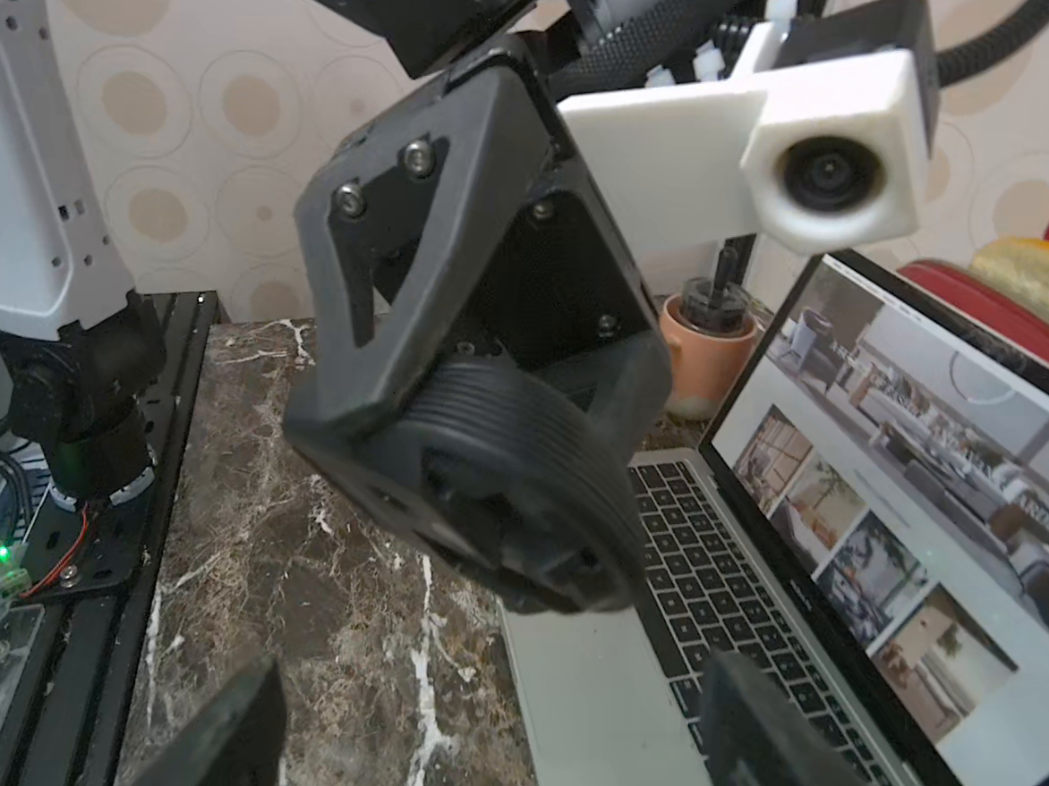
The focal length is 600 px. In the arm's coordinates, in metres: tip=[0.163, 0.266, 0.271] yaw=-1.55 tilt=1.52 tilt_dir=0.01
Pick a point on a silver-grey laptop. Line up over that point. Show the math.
Silver-grey laptop: pixel (999, 585)
Spot straight below the gripper: below the image
Error right in the image ≈ 0.281 m
Error up in the image ≈ 0.160 m
Image right, in the arm's axes = (cos(yaw), sin(yaw)) = (cos(-1.55), sin(-1.55)) = (0.021, -1.000)
Image up, in the arm's axes = (-sin(yaw), cos(yaw)) = (1.000, 0.021)
Move = error right × image right + error up × image up = 0.281 × (0.021, -1.000) + 0.160 × (1.000, 0.021) = (0.166, -0.278) m
Goal = tip + move = (0.163, 0.266) + (0.166, -0.278) = (0.329, -0.012) m
Length of the move = √(0.166² + (-0.278)²) = 0.324 m
Already lined up (within 0.02 m)? 0.324 ≥ 0.02, so no
